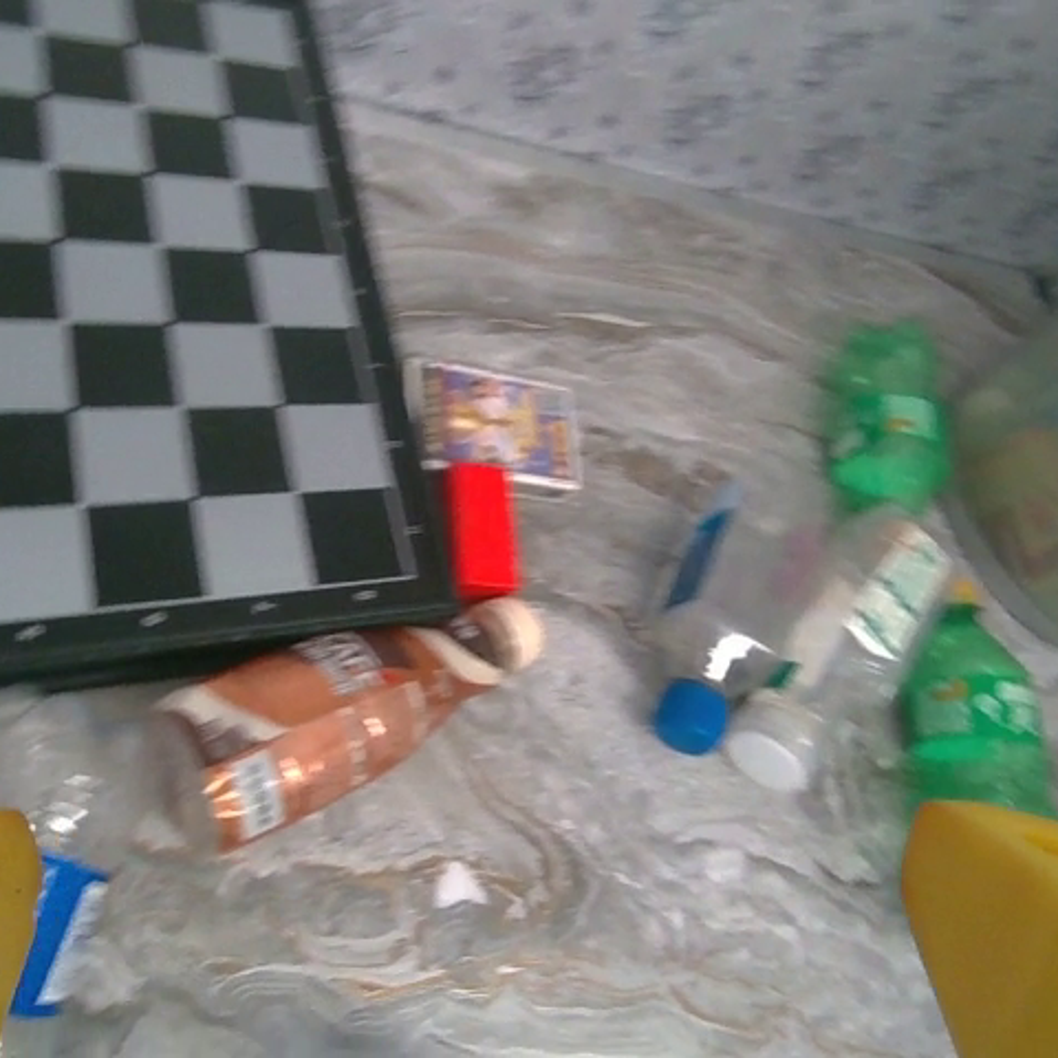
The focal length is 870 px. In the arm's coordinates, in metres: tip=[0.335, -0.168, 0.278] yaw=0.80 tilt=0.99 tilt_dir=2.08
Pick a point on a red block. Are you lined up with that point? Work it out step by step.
Red block: pixel (483, 530)
Spot straight below the gripper: (182, 943)
Offset right in the picture ≈ 0.102 m
Offset up in the picture ≈ 0.168 m
Picture right, in the arm's axes = (cos(yaw), sin(yaw)) = (cos(0.80), sin(0.80)) = (0.697, 0.717)
Picture up, in the arm's axes = (-sin(yaw), cos(yaw)) = (-0.717, 0.697)
Move = offset right * picture right + offset up * picture up = 0.102 * (0.697, 0.717) + 0.168 * (-0.717, 0.697) = (-0.049, 0.190) m
Target = tip + move = (0.335, -0.168) + (-0.049, 0.190) = (0.286, 0.022) m
Length of the move = sqrt((-0.049)^2 + 0.190^2) = 0.196 m
Lined up (within 0.02 m)? 0.196 >= 0.02, so no
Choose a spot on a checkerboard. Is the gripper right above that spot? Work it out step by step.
Checkerboard: pixel (144, 329)
Spot straight below the gripper: (182, 943)
Offset right in the picture ≈ -0.052 m
Offset up in the picture ≈ 0.223 m
Picture right, in the arm's axes = (cos(yaw), sin(yaw)) = (cos(0.80), sin(0.80)) = (0.697, 0.717)
Picture up, in the arm's axes = (-sin(yaw), cos(yaw)) = (-0.717, 0.697)
Move = offset right * picture right + offset up * picture up = -0.052 * (0.697, 0.717) + 0.223 * (-0.717, 0.697) = (-0.196, 0.118) m
Target = tip + move = (0.335, -0.168) + (-0.196, 0.118) = (0.139, -0.050) m
Length of the move = sqrt((-0.196)^2 + 0.118^2) = 0.229 m
Lined up (within 0.02 m)? 0.229 >= 0.02, so no
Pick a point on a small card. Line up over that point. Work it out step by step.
Small card: pixel (497, 415)
Spot straight below the gripper: (182, 943)
Offset right in the picture ≈ 0.115 m
Offset up in the picture ≈ 0.238 m
Picture right, in the arm's axes = (cos(yaw), sin(yaw)) = (cos(0.80), sin(0.80)) = (0.697, 0.717)
Picture up, in the arm's axes = (-sin(yaw), cos(yaw)) = (-0.717, 0.697)
Move = offset right * picture right + offset up * picture up = 0.115 * (0.697, 0.717) + 0.238 * (-0.717, 0.697) = (-0.090, 0.248) m
Target = tip + move = (0.335, -0.168) + (-0.090, 0.248) = (0.245, 0.080) m
Length of the move = sqrt((-0.090)^2 + 0.248^2) = 0.264 m
Lined up before moving (within 0.02 m)? 0.264 >= 0.02, so no
